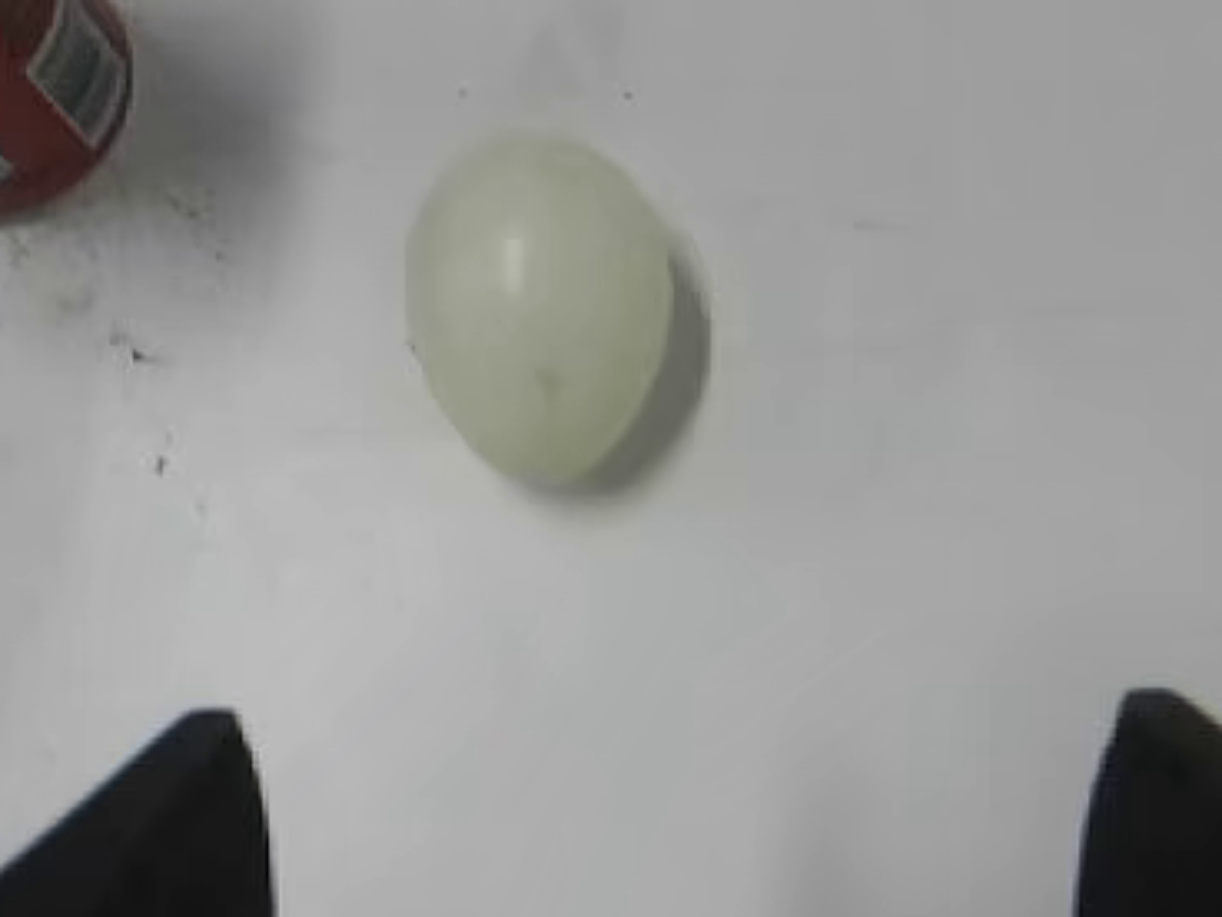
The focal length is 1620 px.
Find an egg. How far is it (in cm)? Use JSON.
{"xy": [536, 250], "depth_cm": 26.2}
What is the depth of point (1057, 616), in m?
0.29
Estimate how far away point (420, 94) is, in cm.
31.6
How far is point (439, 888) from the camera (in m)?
0.29
